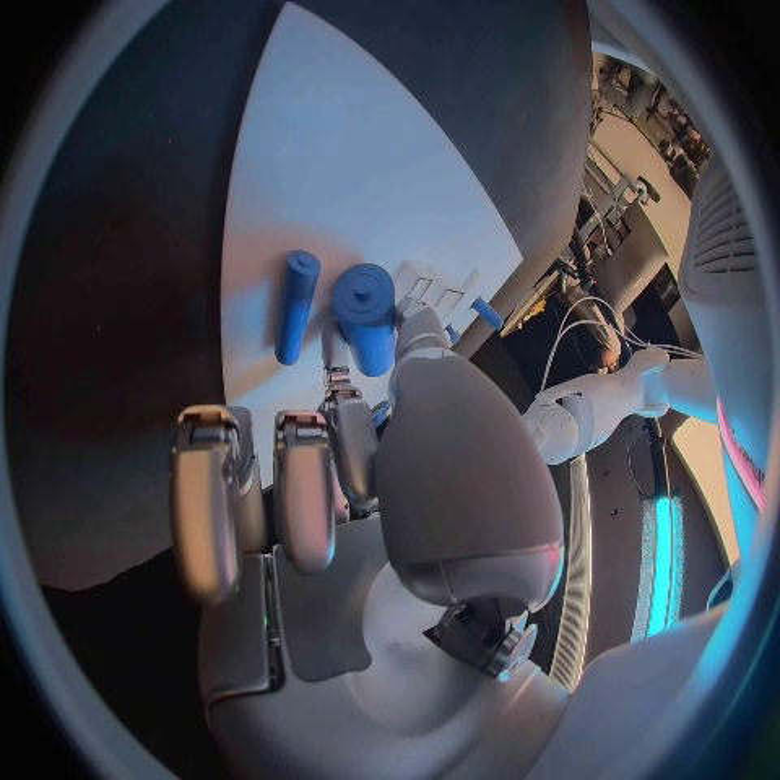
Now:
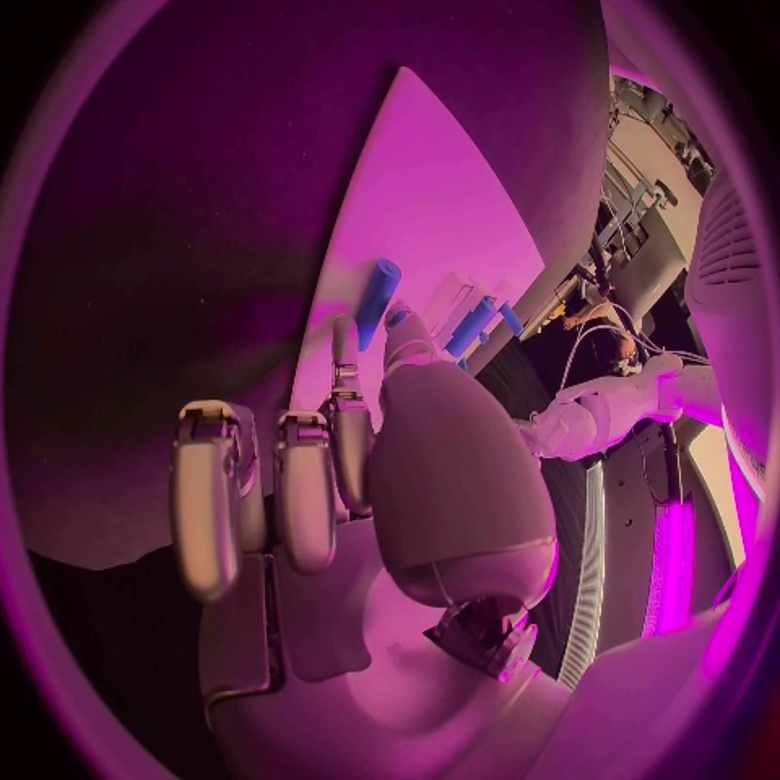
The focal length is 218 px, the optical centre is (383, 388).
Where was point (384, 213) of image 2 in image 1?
[296, 193]
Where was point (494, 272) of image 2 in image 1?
[463, 263]
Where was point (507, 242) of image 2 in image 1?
[476, 229]
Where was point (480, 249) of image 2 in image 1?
[441, 236]
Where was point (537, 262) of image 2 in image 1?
[514, 255]
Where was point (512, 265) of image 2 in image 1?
[484, 257]
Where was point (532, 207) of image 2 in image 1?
[504, 189]
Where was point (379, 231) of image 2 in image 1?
[293, 216]
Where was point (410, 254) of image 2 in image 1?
[343, 242]
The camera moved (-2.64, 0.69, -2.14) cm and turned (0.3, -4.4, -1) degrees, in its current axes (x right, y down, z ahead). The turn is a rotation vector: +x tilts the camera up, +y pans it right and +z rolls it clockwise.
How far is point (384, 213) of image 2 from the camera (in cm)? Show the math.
In image 1: (296, 193)
Lens distortion: too large to triangulate
Depth by eye ~ 8.8 cm
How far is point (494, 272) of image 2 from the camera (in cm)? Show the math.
In image 1: (463, 263)
Lens distortion: too large to triangulate
Depth by eye ~ 19.7 cm
